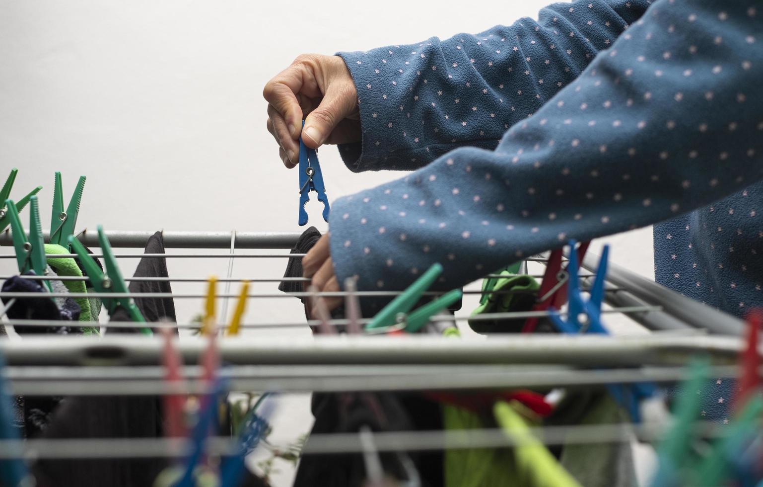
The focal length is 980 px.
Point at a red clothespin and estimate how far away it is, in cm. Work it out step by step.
Position in the image: (173, 381)
Edges: (169, 328), (175, 437)
Apparent size = sqrt((175 - 169)^2 + (437 - 328)^2) = 109 px
Physical size ≈ 5.0 cm
Depth = focal length * physical size / apparent size = 980 * 5.0 / 109 = 45.0 cm
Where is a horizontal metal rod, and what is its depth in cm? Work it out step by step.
Position in the image: (668, 299)
Edges: (583, 260), (740, 333)
Apparent size = sqrt((740 - 583)^2 + (333 - 260)^2) = 173 px
Physical size ≈ 11.1 cm
Depth = focal length * physical size / apparent size = 980 * 11.1 / 173 = 62.9 cm
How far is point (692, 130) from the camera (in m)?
0.583
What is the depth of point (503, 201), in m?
0.617
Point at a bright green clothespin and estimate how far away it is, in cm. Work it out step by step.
Position in the image: (107, 278)
Edges: (72, 235), (146, 334)
Apparent size = sqrt((146 - 72)^2 + (334 - 235)^2) = 124 px
Physical size ≈ 8.0 cm
Depth = focal length * physical size / apparent size = 980 * 8.0 / 124 = 63.2 cm
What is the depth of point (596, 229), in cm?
61.0
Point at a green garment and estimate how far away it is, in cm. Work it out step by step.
Position in the image: (75, 285)
Edges: (52, 243), (98, 332)
Apparent size = sqrt((98 - 52)^2 + (332 - 243)^2) = 100 px
Physical size ≈ 7.7 cm
Depth = focal length * physical size / apparent size = 980 * 7.7 / 100 = 75.5 cm
